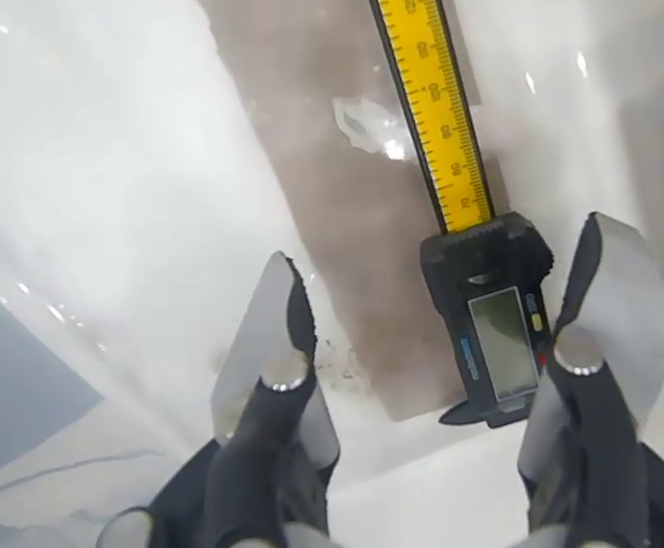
* **the spot at pixel (188,56) distance to camera:** 118 mm
* **the spot at pixel (422,285) observed depth:** 141 mm
* **farther target (the spot at pixel (263,144), the spot at pixel (211,339)):** the spot at pixel (211,339)
* **the spot at pixel (305,204) observed depth:** 133 mm
